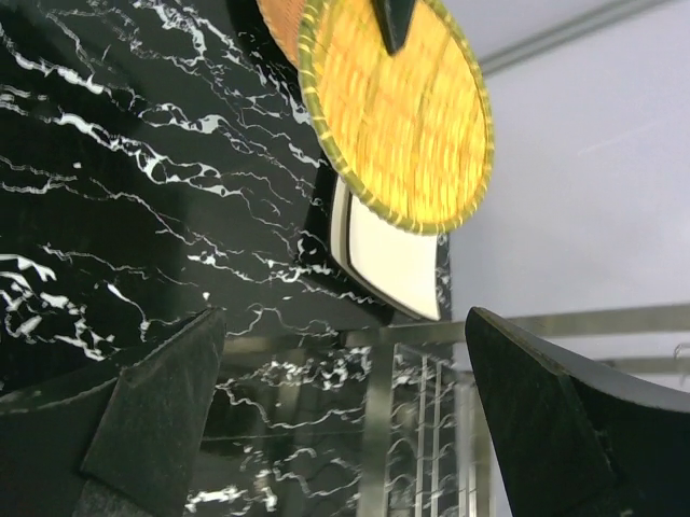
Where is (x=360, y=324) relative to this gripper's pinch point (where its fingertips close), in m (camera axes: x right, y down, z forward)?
(0.016, 0.058, 0.380)

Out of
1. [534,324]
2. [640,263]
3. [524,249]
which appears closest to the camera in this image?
[534,324]

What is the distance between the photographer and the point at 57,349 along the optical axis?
26.2 cm

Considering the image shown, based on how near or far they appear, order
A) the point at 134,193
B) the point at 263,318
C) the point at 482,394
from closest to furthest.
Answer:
the point at 482,394, the point at 134,193, the point at 263,318

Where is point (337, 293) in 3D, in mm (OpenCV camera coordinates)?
(-13, 36, 502)

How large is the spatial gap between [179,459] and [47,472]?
5.1 cm

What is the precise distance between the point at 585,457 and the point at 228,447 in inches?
13.02

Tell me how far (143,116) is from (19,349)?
192 mm

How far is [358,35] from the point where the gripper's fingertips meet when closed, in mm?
190

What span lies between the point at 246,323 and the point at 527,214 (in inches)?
21.29

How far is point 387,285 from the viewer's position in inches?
21.13

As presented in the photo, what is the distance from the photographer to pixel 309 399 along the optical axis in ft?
1.43

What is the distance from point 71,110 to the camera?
291mm

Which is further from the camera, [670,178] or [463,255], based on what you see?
[463,255]

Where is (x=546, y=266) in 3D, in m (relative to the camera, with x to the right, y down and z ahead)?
(0.319, 0.006, 0.682)

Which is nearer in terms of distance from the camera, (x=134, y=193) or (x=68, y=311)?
(x=68, y=311)

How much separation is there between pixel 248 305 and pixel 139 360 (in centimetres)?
29.9

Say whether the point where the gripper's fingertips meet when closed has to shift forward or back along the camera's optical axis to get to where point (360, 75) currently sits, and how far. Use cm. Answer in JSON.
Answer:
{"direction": "forward", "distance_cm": 10.9}

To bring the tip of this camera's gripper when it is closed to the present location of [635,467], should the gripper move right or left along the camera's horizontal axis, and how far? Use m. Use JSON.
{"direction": "right", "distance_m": 0.044}

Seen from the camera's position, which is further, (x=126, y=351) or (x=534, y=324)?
(x=534, y=324)

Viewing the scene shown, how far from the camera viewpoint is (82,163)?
0.29 m

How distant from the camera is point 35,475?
61mm

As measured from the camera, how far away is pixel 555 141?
722mm

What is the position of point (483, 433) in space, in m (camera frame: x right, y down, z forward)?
(0.201, 0.255, 0.627)

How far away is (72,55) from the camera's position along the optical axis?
297 mm

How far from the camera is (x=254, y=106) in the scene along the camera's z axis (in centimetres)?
43.7

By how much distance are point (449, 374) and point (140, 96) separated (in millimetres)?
590
